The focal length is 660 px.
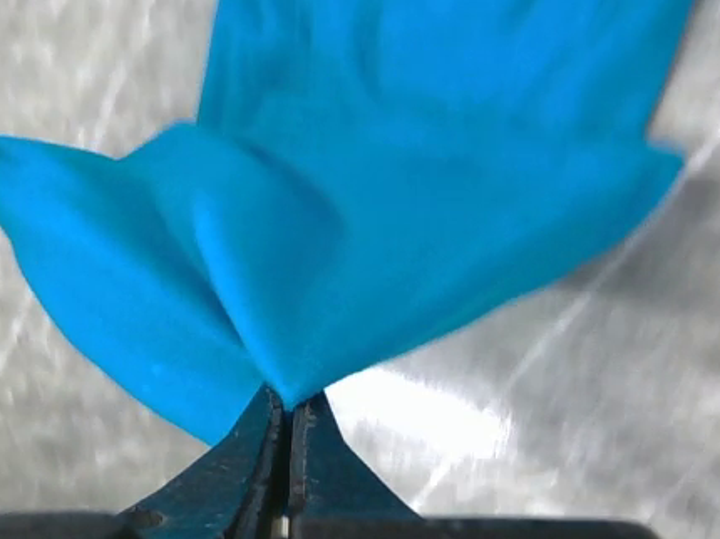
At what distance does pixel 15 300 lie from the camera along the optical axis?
1.436ft

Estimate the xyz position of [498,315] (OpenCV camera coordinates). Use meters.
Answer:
(0.060, 0.021, 0.293)

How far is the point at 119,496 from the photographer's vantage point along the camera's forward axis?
39.5 centimetres

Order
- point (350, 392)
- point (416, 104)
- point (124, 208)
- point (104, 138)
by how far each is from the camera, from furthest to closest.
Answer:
point (104, 138) → point (350, 392) → point (416, 104) → point (124, 208)

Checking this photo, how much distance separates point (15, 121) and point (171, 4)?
14.9cm

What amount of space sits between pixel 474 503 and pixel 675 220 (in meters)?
0.146

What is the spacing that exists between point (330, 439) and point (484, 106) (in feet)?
0.701

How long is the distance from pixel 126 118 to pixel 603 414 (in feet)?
1.007

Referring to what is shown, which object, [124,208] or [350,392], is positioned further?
[350,392]

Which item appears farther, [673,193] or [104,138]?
[104,138]

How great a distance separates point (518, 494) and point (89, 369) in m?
0.272

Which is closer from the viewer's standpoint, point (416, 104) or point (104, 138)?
point (416, 104)

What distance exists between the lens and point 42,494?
427mm

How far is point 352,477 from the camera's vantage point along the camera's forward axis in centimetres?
8.7

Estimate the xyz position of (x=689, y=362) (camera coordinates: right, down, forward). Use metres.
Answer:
(0.127, 0.036, 0.260)

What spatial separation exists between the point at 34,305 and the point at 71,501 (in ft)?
0.438

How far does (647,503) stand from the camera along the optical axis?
265mm

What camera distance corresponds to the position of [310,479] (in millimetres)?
86

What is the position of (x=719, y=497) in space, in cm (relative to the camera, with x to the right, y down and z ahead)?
(13.7, 8.8, 25.4)

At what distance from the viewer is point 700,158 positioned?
261 mm

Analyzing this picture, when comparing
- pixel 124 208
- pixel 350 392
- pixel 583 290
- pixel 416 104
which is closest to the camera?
pixel 124 208

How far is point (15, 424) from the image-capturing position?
44.0 cm

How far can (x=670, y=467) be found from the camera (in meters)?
0.262
